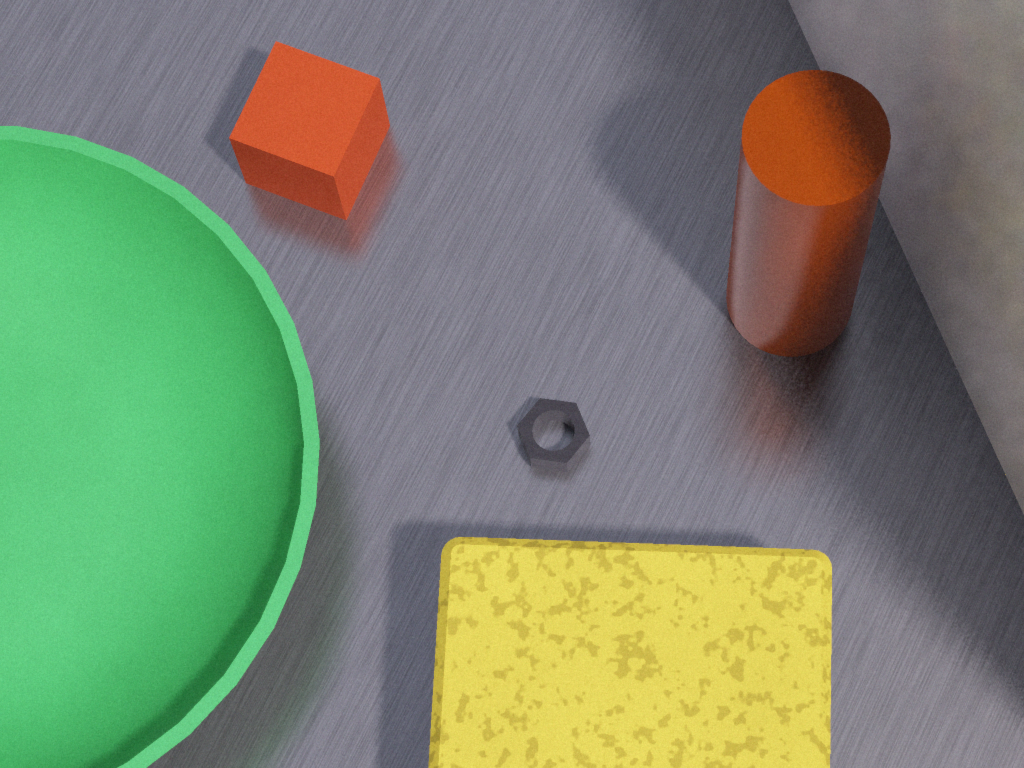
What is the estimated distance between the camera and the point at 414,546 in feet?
1.663

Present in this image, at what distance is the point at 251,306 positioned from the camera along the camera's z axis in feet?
1.627

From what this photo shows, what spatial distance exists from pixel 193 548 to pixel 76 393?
0.043 meters

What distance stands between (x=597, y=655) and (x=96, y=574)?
0.108 meters

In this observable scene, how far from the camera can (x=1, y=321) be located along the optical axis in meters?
0.521

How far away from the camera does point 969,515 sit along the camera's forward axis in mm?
504

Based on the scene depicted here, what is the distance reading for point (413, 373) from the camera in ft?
1.702

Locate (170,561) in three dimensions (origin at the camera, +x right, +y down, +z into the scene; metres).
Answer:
(-0.068, 0.036, 0.503)

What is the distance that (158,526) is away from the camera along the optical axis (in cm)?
50.7

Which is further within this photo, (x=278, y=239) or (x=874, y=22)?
(x=278, y=239)

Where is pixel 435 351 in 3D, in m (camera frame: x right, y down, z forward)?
(-0.016, -0.007, 0.520)

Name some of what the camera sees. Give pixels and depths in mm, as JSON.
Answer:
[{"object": "nut", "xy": [545, 415], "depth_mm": 510}, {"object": "cylinder", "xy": [804, 209], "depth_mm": 442}]

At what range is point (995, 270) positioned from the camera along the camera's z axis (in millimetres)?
460

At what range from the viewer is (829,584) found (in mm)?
465

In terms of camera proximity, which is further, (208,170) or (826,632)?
(208,170)

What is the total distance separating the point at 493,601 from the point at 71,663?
9.1cm

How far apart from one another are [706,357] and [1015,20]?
0.447ft
